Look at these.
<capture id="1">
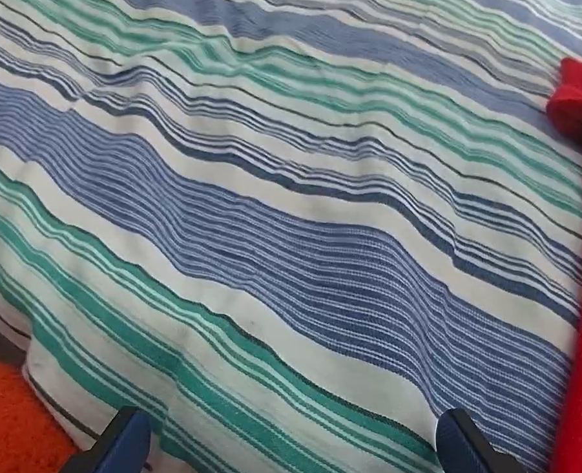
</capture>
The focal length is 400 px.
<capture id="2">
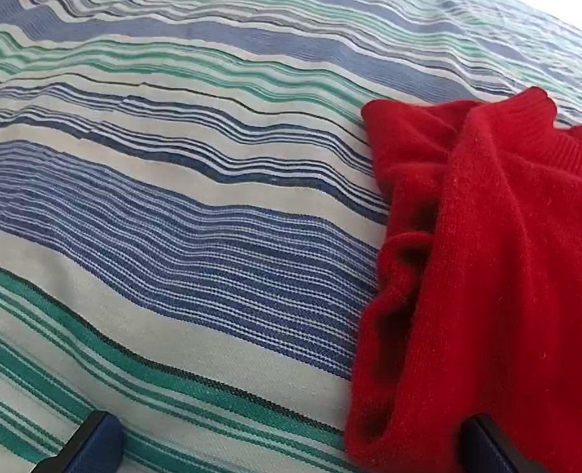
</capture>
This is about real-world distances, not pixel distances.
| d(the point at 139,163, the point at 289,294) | 10 cm |
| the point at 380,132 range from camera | 19 cm |
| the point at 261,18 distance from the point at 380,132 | 21 cm |
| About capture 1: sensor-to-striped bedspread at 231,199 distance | 15 cm |
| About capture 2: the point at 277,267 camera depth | 13 cm |
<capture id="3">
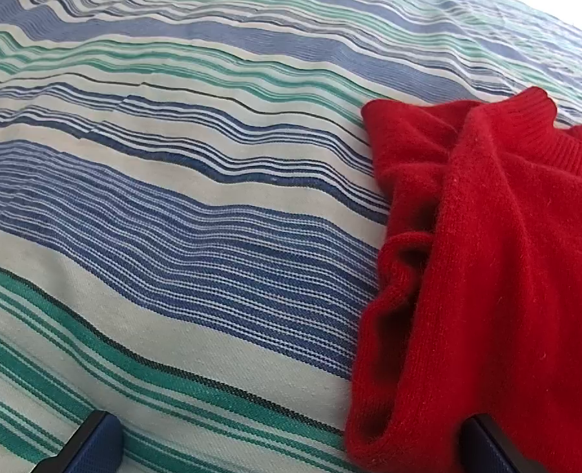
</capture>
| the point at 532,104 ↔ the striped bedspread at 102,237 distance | 25 cm |
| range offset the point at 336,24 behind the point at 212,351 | 22 cm |
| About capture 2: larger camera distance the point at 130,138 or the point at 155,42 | the point at 155,42 |
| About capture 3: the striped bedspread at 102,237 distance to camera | 13 cm |
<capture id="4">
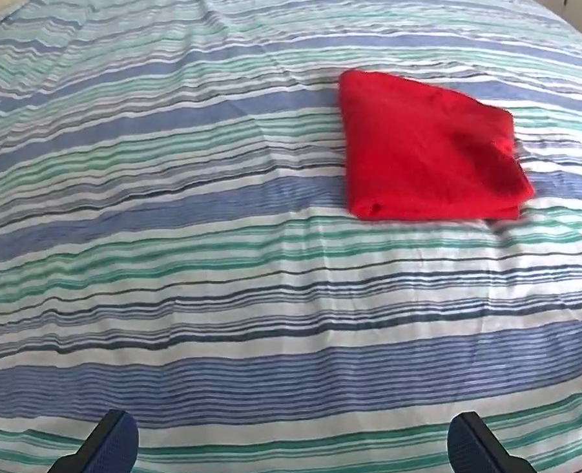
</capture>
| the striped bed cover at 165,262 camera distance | 36 cm |
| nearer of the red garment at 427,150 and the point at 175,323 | the point at 175,323 |
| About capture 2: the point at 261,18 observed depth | 32 cm |
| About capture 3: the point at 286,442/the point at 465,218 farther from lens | the point at 465,218 |
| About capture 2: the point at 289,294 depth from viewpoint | 12 cm |
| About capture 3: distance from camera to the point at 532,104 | 21 cm |
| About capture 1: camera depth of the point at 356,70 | 21 cm |
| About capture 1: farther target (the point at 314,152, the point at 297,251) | the point at 314,152 |
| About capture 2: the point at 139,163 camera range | 17 cm |
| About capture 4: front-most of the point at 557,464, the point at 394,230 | the point at 557,464 |
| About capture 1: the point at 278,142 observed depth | 17 cm |
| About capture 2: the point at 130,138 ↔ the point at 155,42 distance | 13 cm |
